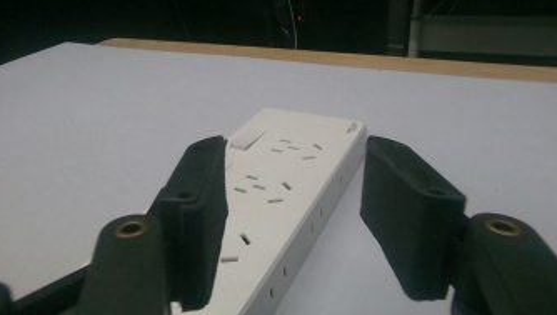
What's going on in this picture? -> A white power strip with several sockets lies on a pale tabletop, seen between two dark gripper fingers.
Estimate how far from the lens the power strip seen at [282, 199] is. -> 20.3 centimetres
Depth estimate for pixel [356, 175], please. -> 25.7 centimetres
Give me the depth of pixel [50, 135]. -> 34.3 centimetres
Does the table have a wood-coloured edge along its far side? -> Yes, a wood-coloured edge runs along the far side of the table.
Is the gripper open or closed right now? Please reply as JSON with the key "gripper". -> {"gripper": "open"}
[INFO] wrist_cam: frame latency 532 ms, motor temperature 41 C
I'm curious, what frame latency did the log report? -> 532 ms
